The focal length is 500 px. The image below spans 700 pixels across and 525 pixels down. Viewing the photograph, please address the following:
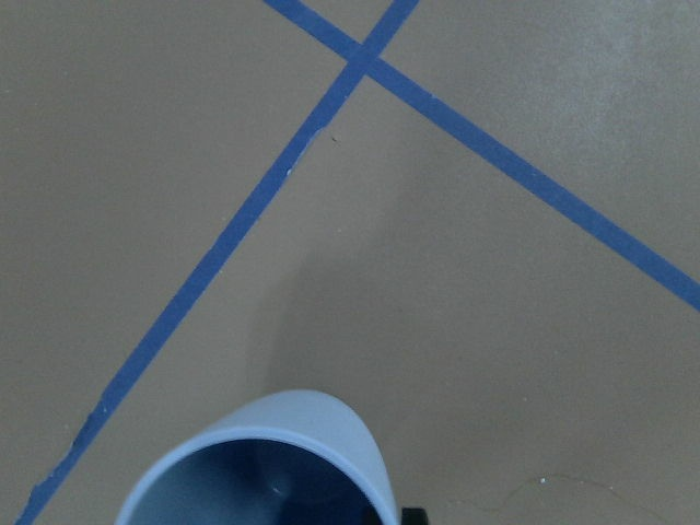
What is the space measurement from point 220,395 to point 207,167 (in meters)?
0.109

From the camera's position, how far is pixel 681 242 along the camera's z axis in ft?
0.751

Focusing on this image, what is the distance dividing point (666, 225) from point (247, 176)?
0.195 m

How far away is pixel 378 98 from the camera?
239 mm

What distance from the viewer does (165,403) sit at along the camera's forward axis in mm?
242

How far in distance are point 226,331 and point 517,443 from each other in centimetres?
14.5

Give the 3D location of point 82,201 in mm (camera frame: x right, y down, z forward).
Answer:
(-131, -29, 247)

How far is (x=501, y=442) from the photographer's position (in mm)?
232

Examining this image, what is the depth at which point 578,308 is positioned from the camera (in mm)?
231

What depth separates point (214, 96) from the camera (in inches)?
9.59

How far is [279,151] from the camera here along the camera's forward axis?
0.241 m

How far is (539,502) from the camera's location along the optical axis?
0.757 ft

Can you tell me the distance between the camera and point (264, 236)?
9.49 inches

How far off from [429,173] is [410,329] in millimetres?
74

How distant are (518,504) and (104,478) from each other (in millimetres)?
197

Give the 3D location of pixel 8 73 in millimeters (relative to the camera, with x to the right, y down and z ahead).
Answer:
(-171, -93, 250)

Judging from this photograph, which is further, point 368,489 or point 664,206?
point 664,206

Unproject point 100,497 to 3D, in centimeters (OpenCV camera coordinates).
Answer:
(-12.1, 11.5, 24.3)
